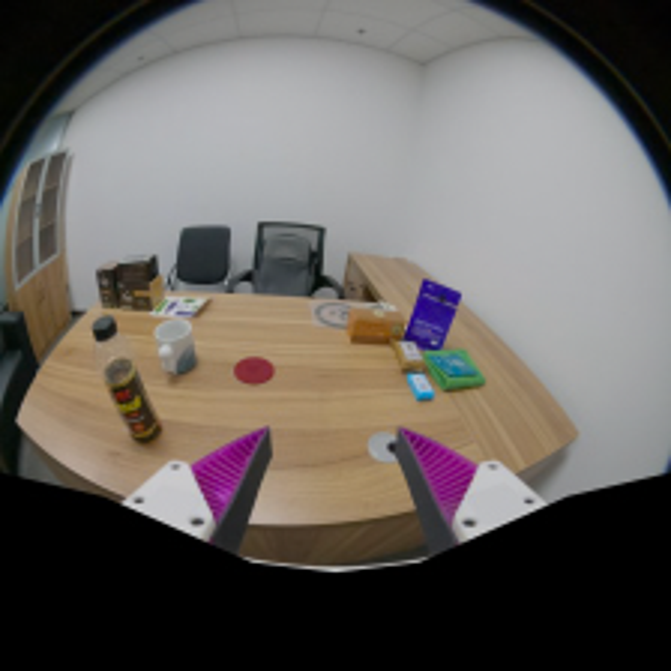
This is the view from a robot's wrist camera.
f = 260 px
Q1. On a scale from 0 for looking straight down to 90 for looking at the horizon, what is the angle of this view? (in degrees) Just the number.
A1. 58

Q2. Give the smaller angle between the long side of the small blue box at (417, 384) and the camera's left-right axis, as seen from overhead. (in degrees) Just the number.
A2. 87

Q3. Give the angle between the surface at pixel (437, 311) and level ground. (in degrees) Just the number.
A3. 80

